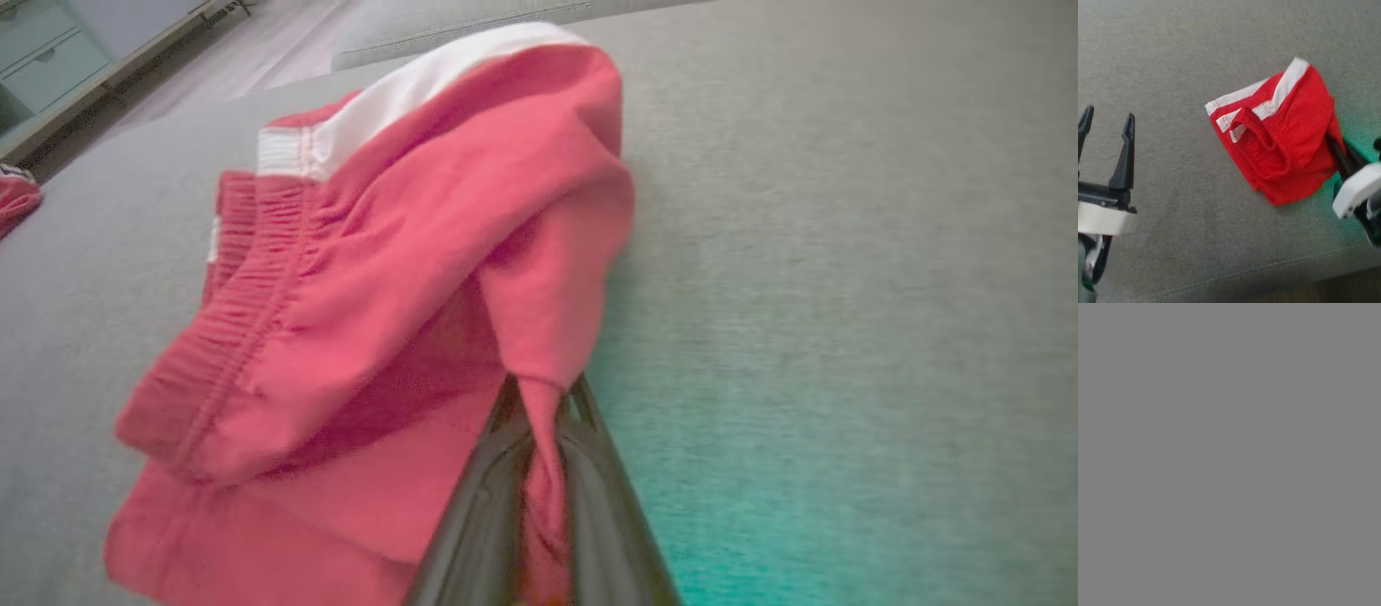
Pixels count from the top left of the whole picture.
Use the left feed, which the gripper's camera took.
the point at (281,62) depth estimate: 1.676 metres.
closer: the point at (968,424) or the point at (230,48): The point at (968,424).
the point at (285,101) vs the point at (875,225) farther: The point at (285,101).
